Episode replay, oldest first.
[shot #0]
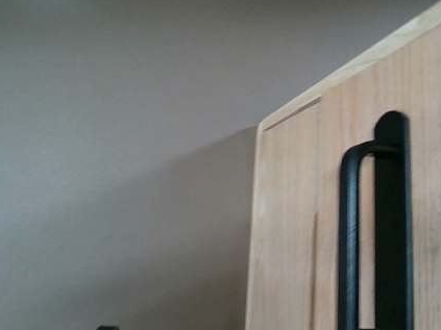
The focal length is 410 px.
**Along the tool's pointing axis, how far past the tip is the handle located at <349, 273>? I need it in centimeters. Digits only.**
4.1

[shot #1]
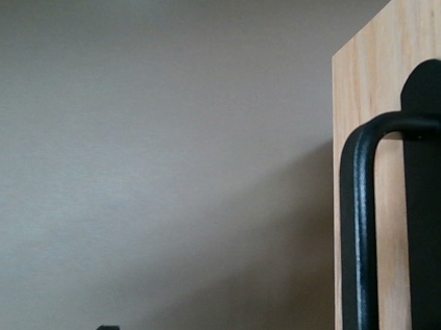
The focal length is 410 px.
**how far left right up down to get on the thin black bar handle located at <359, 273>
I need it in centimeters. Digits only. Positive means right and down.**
[3.8, -3.5]

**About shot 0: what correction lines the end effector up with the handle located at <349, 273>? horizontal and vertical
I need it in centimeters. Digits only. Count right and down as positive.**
[5.5, -0.1]

